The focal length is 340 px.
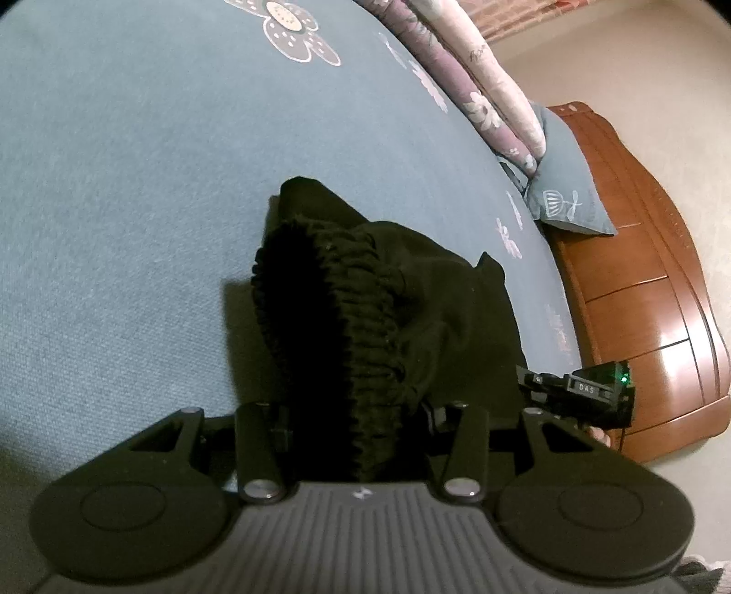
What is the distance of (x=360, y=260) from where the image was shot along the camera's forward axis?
0.112 meters

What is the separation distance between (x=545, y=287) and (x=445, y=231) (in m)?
0.584

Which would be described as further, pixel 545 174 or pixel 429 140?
pixel 545 174

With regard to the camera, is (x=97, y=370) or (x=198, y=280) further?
(x=198, y=280)

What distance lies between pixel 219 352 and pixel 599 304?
4.167ft

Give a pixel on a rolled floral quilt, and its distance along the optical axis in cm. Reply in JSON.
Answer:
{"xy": [462, 73], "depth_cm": 74.5}

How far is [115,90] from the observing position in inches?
4.25

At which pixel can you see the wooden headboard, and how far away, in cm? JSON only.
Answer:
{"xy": [649, 293], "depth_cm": 90.1}

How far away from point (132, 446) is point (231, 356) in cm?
6.4

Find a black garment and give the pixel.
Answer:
[448, 293]

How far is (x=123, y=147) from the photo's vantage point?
110 mm

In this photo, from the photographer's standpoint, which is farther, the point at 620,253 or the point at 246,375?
the point at 620,253

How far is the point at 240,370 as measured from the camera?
0.129m

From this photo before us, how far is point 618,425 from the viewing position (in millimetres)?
304

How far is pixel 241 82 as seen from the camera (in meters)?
0.181

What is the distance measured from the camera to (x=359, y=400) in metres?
0.095

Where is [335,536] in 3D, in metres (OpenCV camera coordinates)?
(-0.004, 0.039, 0.048)

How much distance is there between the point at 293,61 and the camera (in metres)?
0.240

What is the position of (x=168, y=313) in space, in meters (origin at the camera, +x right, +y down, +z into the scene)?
(-0.072, 0.002, 0.112)

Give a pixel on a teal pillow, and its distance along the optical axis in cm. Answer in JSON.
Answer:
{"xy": [567, 192], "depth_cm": 100.9}

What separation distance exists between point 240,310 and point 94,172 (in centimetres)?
8.9

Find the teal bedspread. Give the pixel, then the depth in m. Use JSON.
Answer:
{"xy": [137, 183], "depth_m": 0.113}
